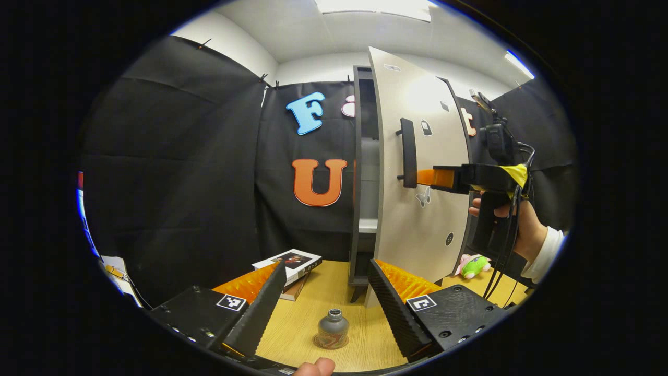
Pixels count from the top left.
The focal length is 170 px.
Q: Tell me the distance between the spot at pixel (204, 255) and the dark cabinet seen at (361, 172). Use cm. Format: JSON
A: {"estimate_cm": 85.3}
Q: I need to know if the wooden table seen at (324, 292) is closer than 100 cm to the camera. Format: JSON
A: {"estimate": true}
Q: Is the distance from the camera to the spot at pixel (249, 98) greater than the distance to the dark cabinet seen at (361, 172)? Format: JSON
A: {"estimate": true}
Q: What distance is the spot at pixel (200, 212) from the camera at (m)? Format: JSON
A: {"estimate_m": 0.613}
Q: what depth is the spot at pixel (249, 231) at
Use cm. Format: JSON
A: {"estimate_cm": 83.0}
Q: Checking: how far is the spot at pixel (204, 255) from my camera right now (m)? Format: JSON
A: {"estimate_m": 0.599}
